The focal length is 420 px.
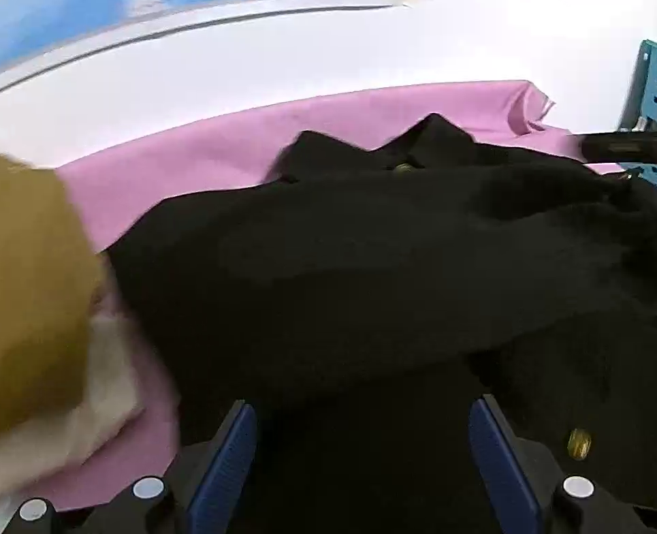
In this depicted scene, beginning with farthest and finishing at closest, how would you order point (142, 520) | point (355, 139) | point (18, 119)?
point (355, 139), point (18, 119), point (142, 520)

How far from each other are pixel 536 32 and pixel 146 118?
0.535 m

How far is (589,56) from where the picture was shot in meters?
0.563

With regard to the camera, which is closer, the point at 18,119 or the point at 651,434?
the point at 651,434

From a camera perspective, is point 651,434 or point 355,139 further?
point 355,139

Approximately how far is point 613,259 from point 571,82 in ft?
1.708

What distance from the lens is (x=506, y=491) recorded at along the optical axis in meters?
0.075

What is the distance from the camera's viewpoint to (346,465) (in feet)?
0.590

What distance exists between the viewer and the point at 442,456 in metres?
0.180

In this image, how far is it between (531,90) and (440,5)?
0.735 ft

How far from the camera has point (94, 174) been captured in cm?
36.2

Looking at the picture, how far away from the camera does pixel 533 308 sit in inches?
8.37

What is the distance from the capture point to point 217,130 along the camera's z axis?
15.77 inches

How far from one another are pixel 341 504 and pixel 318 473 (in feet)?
0.060

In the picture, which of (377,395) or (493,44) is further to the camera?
(493,44)

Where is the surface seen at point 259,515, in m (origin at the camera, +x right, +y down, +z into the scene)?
(-0.033, 0.111, 0.164)

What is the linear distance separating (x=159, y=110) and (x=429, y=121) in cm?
27.1

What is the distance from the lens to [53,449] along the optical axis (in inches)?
6.59

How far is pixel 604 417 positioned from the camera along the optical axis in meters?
0.178

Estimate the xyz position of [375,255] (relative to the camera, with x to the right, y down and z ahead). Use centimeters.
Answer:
(2.5, -0.6, 22.5)

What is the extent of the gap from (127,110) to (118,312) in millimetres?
217

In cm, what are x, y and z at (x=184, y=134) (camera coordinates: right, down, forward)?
(-14.5, -13.3, 39.0)

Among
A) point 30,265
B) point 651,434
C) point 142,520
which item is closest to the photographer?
point 142,520
